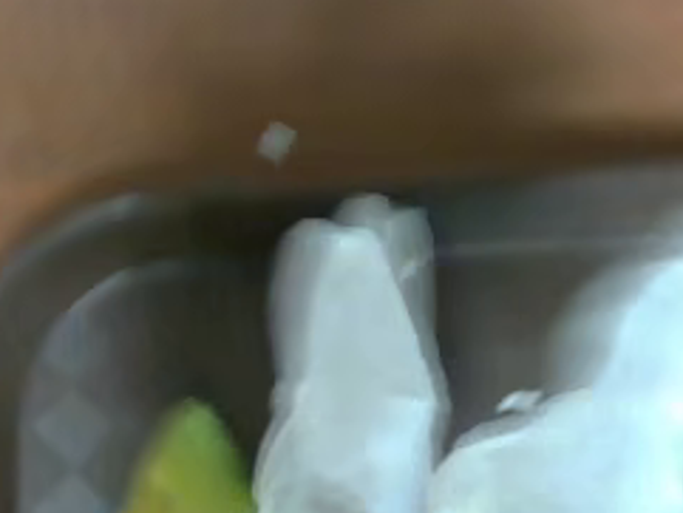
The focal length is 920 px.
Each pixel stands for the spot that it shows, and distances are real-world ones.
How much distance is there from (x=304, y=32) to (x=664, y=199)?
0.296 feet

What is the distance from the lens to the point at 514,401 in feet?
0.64

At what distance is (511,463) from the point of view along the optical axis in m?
0.19

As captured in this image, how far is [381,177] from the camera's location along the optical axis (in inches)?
8.15

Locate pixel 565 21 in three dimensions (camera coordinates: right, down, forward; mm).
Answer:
(52, -55, 215)

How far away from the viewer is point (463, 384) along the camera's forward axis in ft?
0.65

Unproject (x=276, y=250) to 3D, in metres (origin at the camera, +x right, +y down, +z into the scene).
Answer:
(-0.014, -0.001, 0.202)

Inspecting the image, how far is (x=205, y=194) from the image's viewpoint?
20.5cm

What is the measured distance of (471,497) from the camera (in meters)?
0.19

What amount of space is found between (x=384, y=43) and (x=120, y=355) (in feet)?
0.30

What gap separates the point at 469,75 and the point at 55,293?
104 mm

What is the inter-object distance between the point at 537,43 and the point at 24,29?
0.384ft

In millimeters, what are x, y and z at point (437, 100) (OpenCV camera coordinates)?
(22, -35, 211)

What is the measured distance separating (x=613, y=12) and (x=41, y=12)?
132 mm

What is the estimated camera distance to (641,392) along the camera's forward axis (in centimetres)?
19.7

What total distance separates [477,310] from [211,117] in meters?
0.07

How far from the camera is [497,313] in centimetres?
20.0

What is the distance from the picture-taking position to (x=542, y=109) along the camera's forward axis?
211 mm
